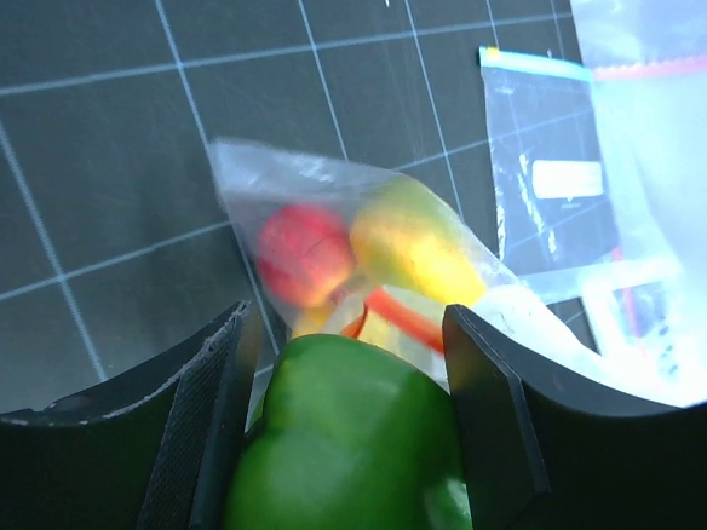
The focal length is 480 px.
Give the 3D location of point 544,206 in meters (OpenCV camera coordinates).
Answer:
(0.203, -0.063, 0.501)

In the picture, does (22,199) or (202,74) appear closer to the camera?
(22,199)

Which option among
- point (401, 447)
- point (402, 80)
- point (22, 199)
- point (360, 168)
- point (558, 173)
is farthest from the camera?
point (558, 173)

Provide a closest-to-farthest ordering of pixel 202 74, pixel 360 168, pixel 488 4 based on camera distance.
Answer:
pixel 202 74 < pixel 360 168 < pixel 488 4

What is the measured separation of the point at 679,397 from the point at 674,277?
7.18 inches

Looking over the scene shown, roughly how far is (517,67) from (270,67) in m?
0.269

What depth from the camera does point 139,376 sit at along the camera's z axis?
0.090 metres

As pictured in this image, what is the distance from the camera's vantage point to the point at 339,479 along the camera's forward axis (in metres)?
0.098

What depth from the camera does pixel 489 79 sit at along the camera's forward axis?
0.456m

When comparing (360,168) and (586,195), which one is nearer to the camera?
(360,168)

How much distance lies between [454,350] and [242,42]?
0.289 metres

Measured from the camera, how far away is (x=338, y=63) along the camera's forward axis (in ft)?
1.218

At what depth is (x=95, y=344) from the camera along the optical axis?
11.33 inches

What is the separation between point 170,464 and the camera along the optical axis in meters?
0.080

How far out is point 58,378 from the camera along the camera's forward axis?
279 mm

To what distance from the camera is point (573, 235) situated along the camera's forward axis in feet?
1.730

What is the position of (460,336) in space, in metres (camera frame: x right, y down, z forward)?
(0.028, 0.019, 0.124)

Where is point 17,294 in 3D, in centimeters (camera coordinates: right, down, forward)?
(-18.9, 1.7, 26.8)

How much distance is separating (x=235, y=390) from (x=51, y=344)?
0.699 feet

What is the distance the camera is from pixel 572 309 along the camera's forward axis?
1.735 ft

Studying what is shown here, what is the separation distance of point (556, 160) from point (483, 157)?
0.112 m

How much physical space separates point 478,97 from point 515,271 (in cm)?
17.5

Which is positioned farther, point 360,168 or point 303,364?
point 360,168
